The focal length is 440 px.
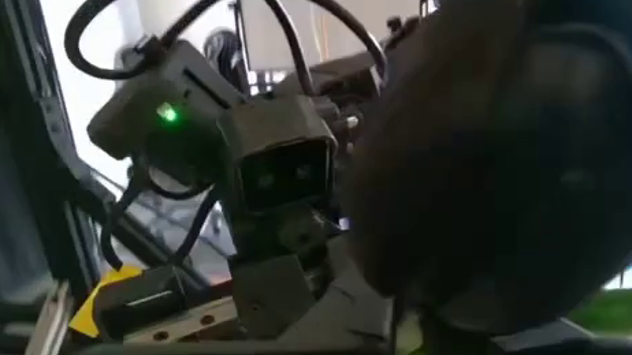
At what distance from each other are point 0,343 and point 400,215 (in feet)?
2.17

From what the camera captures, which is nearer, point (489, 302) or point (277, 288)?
point (489, 302)

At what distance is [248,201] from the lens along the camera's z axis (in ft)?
0.70

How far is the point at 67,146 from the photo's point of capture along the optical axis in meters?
0.45

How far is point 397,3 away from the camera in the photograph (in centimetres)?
265.8

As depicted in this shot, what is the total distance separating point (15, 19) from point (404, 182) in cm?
45.8

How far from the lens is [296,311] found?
7.46 inches

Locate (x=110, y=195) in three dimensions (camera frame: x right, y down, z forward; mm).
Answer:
(-195, 17, 451)

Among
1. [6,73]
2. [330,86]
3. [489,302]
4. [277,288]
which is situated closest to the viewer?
[489,302]

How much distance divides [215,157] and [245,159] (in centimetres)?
6.5

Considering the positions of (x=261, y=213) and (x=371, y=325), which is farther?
(x=261, y=213)

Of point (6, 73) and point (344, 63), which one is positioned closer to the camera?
point (344, 63)

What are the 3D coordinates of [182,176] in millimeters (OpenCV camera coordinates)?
(-72, -1, 255)

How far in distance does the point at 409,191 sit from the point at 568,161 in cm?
2.1

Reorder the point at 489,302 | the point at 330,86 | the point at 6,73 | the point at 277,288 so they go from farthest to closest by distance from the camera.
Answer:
the point at 6,73
the point at 330,86
the point at 277,288
the point at 489,302

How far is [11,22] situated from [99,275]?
0.25m

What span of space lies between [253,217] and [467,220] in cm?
16.7

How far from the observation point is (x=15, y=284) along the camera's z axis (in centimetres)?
81.5

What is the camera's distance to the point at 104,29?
122.93 inches

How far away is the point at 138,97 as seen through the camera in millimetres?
238

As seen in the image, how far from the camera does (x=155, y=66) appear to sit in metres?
0.25

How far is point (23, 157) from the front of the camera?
444 mm

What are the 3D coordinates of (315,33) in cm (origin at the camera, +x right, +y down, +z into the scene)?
(0.2, -88.2, 271.5)
